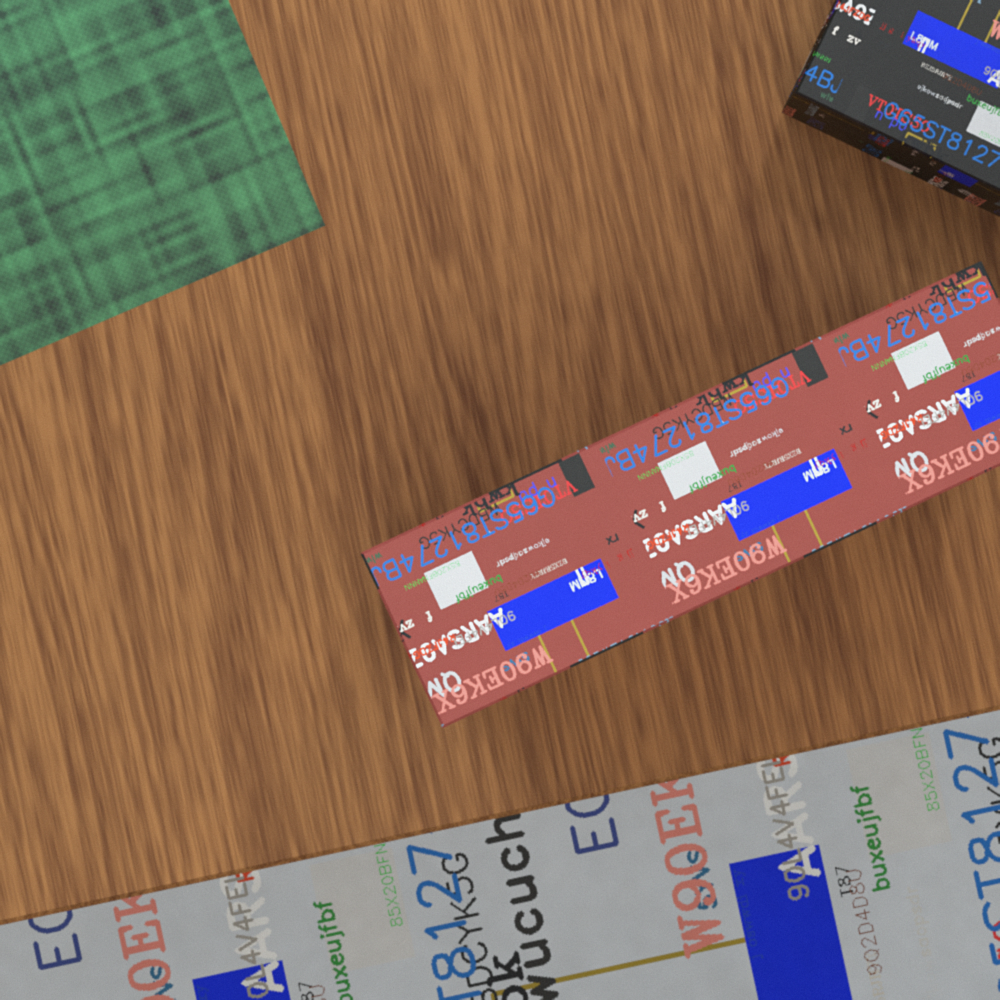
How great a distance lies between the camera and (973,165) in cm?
133.9

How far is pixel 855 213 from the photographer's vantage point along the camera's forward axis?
140.4 cm

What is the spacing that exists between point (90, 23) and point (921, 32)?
302 millimetres

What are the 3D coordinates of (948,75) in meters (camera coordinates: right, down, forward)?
(0.155, -0.147, 1.339)

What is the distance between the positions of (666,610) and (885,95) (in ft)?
0.90

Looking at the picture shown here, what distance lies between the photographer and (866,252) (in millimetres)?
1404

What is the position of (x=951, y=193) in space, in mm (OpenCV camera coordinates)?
(163, -111, 1402)

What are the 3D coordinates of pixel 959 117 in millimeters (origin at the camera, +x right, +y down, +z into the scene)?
(159, -132, 1339)

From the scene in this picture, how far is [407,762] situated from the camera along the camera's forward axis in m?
1.40

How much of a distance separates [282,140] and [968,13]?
0.25 metres

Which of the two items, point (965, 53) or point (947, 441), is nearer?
point (947, 441)

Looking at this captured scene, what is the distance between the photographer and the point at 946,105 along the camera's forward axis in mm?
1339

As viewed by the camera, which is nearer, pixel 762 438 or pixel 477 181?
pixel 762 438

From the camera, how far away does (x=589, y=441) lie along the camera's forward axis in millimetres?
1403

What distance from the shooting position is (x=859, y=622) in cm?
140.3

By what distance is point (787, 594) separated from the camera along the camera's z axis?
140.3 cm

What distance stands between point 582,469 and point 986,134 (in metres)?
0.27

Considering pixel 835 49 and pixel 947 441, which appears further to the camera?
pixel 835 49

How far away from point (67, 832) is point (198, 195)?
9.28 inches

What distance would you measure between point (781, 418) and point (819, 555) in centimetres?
26.7

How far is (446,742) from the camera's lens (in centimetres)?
140.3
